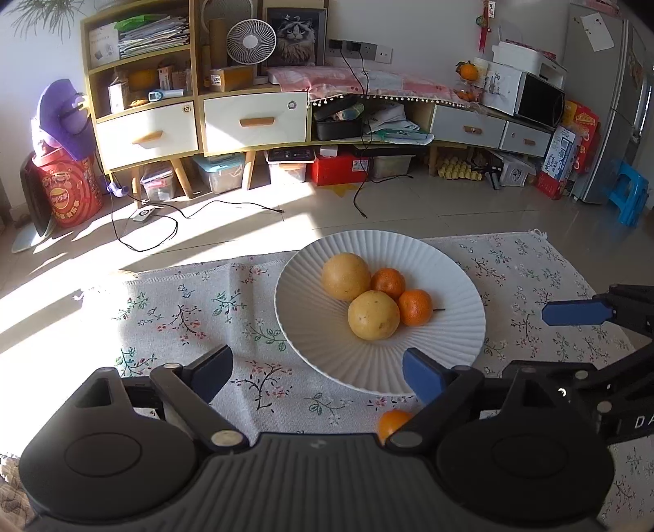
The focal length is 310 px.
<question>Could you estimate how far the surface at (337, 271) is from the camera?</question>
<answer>0.298 metres</answer>
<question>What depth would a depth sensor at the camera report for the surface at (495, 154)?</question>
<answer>1.347 metres</answer>
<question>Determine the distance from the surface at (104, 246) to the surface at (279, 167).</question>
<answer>0.725 metres</answer>
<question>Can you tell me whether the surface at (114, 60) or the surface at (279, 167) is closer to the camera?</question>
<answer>the surface at (114, 60)</answer>
